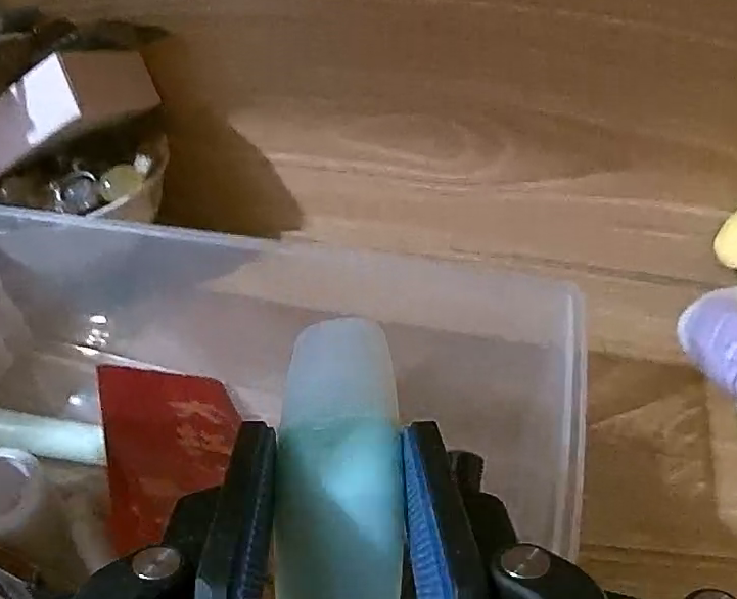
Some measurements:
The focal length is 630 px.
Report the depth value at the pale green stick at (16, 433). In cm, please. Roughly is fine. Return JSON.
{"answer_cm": 21}
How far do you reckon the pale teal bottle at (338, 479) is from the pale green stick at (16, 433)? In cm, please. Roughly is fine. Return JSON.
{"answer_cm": 16}
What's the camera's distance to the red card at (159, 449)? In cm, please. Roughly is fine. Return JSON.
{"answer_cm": 19}
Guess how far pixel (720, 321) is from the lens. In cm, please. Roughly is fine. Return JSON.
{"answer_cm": 19}
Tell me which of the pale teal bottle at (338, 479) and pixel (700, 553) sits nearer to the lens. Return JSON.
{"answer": "pale teal bottle at (338, 479)"}
